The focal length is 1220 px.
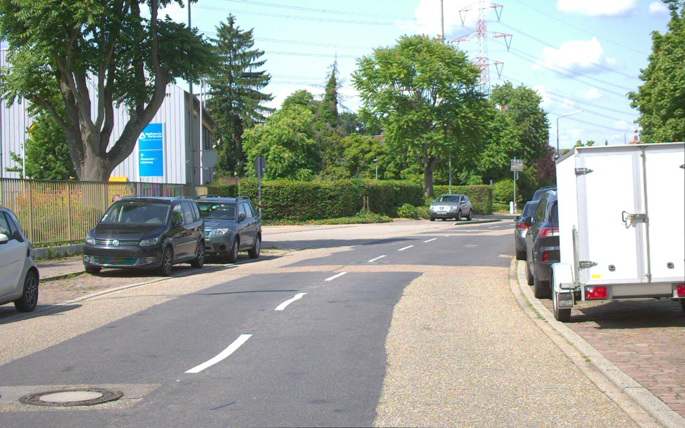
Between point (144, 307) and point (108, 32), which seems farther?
point (108, 32)

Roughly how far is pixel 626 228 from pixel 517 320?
2.36 m

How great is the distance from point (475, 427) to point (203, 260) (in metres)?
20.1

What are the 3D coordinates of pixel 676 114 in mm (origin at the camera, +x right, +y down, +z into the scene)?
(10247, -2888, 37212)

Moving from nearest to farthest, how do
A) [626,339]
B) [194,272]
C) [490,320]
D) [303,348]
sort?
[303,348], [626,339], [490,320], [194,272]

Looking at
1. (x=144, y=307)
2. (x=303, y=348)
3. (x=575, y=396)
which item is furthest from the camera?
(x=144, y=307)

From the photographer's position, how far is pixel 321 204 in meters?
66.5

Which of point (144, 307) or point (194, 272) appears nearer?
point (144, 307)

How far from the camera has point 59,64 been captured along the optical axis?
3568 cm

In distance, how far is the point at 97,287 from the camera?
75.5 feet

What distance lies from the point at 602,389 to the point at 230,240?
68.8 ft

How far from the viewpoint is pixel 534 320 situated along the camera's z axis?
1570 centimetres

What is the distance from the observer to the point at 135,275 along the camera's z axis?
25.6 metres

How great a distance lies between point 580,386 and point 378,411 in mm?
2131

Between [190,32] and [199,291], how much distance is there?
54.7ft

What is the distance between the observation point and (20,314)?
17319mm

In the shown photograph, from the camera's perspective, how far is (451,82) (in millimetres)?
78189

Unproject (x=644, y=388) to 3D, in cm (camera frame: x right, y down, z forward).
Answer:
(247, 144, 992)

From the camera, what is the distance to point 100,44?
34530mm

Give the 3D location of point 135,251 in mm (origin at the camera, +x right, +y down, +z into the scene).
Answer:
(-4156, 851, 24826)

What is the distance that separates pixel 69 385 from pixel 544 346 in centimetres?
513

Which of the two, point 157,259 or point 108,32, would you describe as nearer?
point 157,259

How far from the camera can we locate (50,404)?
914 centimetres
